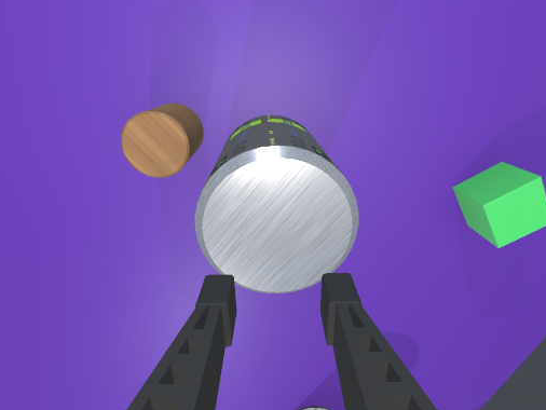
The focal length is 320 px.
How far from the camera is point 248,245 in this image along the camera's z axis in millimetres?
142

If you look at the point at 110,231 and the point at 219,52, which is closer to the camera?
the point at 219,52

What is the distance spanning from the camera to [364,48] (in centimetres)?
21.3

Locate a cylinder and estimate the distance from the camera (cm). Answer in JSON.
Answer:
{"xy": [162, 139], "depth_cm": 18.1}

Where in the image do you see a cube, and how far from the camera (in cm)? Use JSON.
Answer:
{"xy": [504, 203], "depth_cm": 21.7}

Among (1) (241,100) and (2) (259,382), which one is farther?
(2) (259,382)

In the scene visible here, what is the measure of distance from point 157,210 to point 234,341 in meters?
0.150

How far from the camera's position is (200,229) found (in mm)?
140

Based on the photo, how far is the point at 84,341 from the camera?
0.991 feet

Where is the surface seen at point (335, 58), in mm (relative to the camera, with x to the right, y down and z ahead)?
(42, -99, 215)

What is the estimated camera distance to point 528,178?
216mm

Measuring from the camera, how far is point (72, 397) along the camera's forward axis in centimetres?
33.1

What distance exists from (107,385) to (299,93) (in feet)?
1.114

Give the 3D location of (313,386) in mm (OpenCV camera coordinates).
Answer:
(43, 192, 336)

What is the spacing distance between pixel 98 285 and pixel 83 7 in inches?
8.37

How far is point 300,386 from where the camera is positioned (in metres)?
0.336

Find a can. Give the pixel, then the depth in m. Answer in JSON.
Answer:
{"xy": [275, 208], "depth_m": 0.136}

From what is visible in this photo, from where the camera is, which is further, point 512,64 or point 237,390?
point 237,390

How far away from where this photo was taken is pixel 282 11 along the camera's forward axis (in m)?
0.203

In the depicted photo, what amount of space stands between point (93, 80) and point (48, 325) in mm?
227
